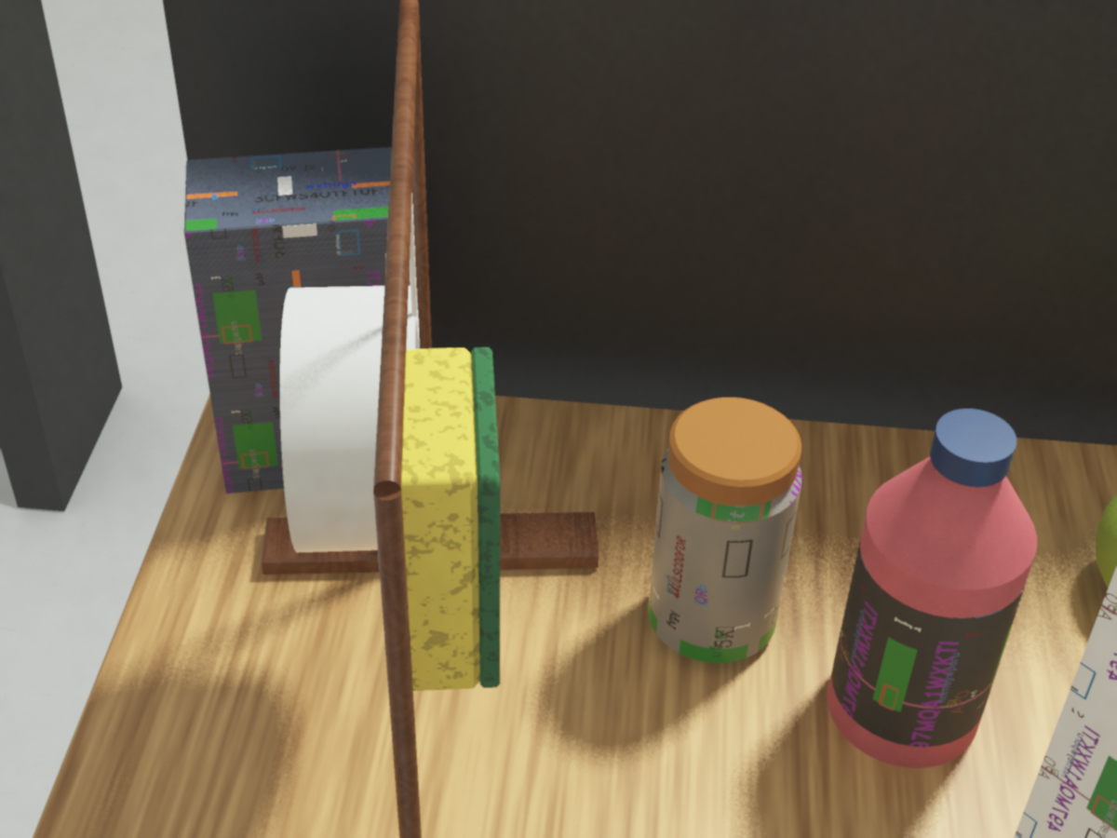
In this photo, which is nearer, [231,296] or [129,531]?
[231,296]

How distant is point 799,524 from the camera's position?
78.5 cm

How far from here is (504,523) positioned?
764 mm

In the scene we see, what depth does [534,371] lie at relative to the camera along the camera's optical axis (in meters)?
0.88

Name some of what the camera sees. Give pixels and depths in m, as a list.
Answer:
- bottle (933,598): 0.608 m
- sponge (451,518): 0.420 m

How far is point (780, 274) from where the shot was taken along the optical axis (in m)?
0.82

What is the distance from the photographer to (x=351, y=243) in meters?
0.70

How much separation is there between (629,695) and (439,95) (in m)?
0.30

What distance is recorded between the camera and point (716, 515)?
2.136 feet

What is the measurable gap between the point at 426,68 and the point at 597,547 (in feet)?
0.81

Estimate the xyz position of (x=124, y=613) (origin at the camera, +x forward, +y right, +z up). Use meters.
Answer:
(0.731, -0.202, -0.090)

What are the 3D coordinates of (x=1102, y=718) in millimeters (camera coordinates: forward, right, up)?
(373, 129, -71)

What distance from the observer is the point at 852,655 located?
66.1 centimetres

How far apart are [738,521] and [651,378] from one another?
0.24 meters

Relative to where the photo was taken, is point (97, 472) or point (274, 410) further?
point (97, 472)

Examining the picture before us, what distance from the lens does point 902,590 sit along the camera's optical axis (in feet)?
2.02

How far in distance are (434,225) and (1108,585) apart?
0.38 meters

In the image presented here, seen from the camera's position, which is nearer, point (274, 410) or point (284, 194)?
point (284, 194)
